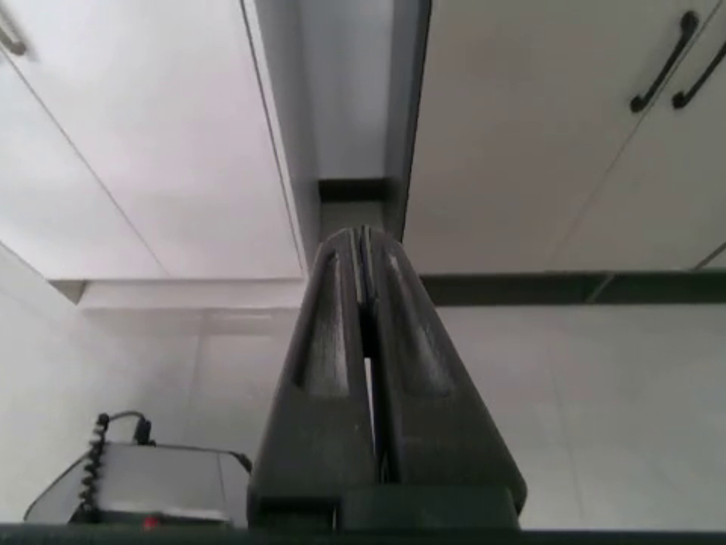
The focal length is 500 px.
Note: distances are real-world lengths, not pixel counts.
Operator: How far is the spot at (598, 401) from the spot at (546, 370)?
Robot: 4.8 in.
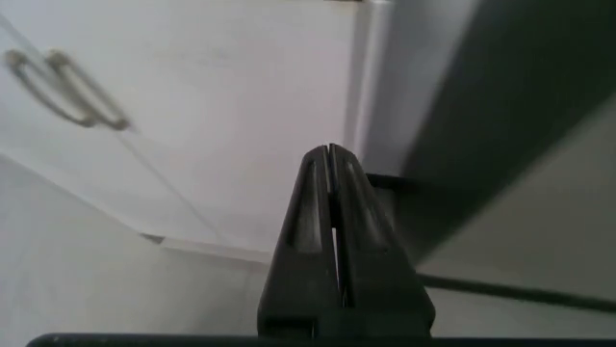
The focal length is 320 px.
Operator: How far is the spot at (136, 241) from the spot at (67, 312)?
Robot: 10.4 in.
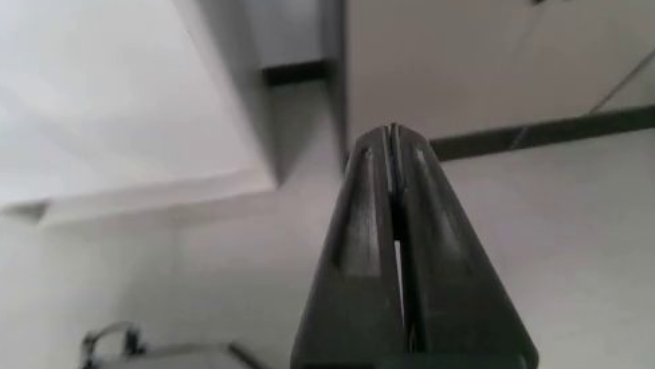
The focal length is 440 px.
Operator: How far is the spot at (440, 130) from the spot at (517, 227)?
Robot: 13.9 in.
